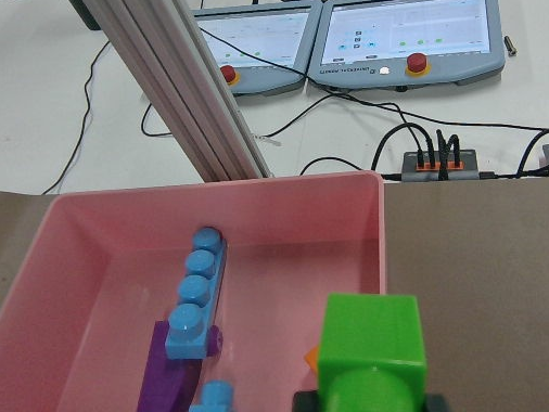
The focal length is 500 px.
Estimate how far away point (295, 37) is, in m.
0.866
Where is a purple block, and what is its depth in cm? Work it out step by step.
Pixel: (169, 384)
Opposite edges: (147, 365), (199, 376)
Apparent span = √((199 - 147)² + (376 - 365)²) = 53 px
Real span ≈ 4.6 cm
Distance from the camera = focal length × real span / apparent span = 500 × 4.6 / 53 = 43.4 cm
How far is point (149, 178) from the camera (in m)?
0.771
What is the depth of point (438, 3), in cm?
84.2
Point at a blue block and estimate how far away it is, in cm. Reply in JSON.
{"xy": [191, 320], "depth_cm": 41.2}
